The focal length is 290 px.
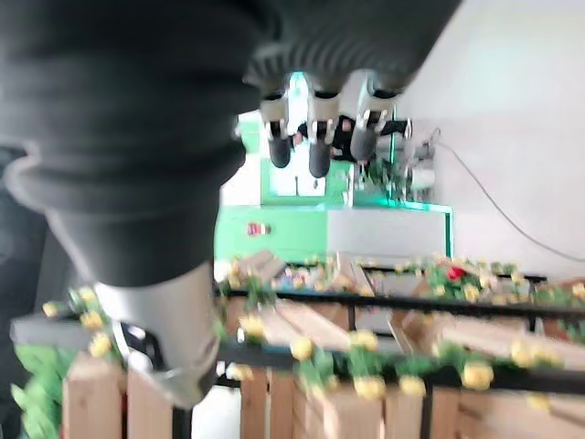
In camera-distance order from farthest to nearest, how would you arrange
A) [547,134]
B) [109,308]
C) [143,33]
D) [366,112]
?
[547,134] → [366,112] → [109,308] → [143,33]

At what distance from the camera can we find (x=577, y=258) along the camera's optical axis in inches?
48.09

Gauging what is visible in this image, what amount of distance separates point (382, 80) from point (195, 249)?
0.264 feet

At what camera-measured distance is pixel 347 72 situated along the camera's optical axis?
82mm

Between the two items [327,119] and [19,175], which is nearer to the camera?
[19,175]

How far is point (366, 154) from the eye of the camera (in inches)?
8.09

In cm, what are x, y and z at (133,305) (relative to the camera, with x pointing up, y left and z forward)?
(-1.7, 3.4, 6.7)

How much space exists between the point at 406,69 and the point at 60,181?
0.090 m

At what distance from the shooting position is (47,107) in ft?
0.157

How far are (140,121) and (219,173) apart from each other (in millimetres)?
18

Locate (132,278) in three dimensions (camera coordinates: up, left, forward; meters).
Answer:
(-0.010, 0.032, 0.064)

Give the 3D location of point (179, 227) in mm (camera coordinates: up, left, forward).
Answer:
(1, 21, 61)

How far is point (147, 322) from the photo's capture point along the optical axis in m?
0.070

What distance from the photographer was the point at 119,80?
0.046 metres

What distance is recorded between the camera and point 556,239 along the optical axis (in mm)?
1316

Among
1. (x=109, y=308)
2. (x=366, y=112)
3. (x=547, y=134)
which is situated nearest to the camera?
(x=109, y=308)

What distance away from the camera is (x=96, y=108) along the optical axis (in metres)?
0.048

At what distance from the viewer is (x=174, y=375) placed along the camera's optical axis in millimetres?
79

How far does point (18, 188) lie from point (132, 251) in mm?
25

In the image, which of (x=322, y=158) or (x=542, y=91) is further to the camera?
(x=542, y=91)

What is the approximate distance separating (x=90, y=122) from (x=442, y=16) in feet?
0.262

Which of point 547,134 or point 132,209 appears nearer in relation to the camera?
point 132,209

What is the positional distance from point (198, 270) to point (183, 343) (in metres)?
0.021
